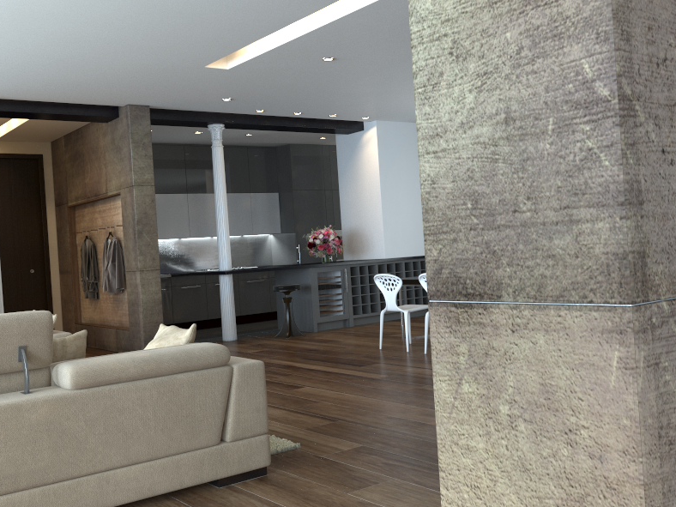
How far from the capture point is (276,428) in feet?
16.1

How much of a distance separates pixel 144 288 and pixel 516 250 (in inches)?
310

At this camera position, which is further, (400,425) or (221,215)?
(221,215)

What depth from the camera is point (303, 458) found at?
417 cm

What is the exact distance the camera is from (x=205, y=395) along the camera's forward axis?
368 cm

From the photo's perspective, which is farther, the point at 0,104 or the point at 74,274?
the point at 74,274

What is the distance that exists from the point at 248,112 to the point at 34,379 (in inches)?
275

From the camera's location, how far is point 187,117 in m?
9.70

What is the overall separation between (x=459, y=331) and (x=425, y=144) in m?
0.43

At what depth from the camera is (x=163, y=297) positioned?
1153 centimetres

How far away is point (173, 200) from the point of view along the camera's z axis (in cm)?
1215

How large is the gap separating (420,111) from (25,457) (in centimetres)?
238

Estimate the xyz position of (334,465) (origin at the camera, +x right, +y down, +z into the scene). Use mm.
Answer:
(-21, 1112, 4004)

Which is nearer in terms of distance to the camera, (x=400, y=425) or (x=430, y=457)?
(x=430, y=457)

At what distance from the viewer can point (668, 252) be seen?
1428 millimetres

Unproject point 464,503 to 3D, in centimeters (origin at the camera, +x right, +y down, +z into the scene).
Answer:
(28, 55, 169)

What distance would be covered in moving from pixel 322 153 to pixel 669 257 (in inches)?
482

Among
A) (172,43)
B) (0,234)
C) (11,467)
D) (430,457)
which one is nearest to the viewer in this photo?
(11,467)

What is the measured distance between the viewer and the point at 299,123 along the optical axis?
1079 cm

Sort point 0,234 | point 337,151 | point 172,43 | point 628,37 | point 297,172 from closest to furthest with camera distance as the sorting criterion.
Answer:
point 628,37 < point 172,43 < point 0,234 < point 337,151 < point 297,172

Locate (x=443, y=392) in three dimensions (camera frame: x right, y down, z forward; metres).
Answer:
(0.24, 0.31, 1.72)

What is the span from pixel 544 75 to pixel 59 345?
9.35 ft

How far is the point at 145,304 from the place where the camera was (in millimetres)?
8952
